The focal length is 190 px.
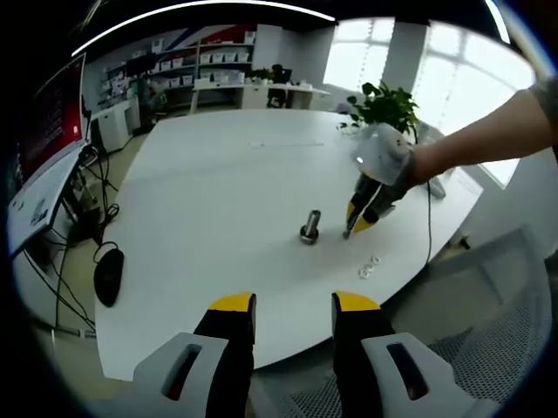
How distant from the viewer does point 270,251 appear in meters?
0.319

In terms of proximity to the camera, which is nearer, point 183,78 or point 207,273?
point 207,273

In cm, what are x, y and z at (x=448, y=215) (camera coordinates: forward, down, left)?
(51.3, 1.2, -60.2)

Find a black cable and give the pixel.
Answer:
[428,226]

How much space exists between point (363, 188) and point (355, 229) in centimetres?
7.7

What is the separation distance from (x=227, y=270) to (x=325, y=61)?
497.4 centimetres

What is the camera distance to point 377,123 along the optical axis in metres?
0.856

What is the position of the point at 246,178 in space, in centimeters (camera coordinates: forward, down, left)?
(46.7, -9.0, 11.5)

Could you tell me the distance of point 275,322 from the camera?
0.231 m

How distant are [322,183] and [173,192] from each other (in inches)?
15.41

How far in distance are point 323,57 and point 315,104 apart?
201.8cm

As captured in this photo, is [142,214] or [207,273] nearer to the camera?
[207,273]

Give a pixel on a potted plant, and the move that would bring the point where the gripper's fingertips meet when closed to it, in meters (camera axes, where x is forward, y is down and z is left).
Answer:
[384,104], offset (0.662, -0.635, -0.511)

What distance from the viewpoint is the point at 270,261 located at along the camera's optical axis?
0.304 m

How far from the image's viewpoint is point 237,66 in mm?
3815

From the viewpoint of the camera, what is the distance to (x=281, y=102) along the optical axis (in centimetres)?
332.2

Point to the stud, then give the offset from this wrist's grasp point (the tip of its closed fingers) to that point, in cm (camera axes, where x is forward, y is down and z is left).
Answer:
(310, 225), offset (19.4, -2.8, -3.8)

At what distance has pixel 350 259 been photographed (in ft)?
1.079

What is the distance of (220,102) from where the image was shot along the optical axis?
411.0 cm

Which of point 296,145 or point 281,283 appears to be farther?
point 296,145
